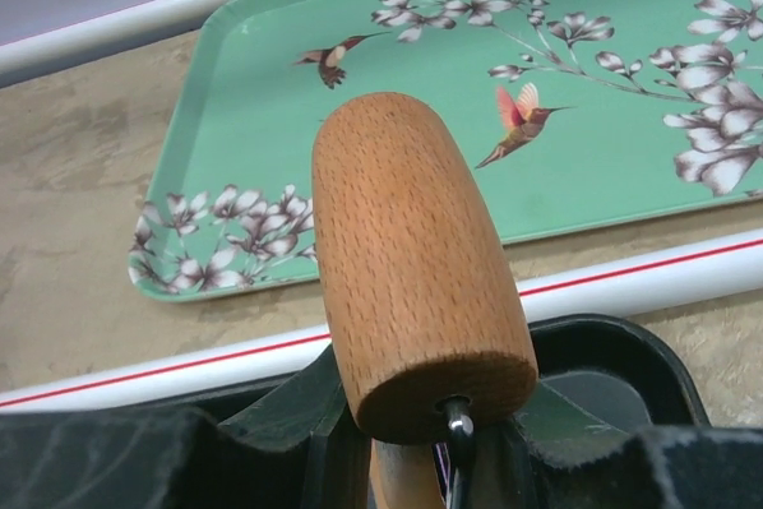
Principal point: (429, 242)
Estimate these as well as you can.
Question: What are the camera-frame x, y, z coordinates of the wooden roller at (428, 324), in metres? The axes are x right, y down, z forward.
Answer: [0.000, 0.011, 0.077]

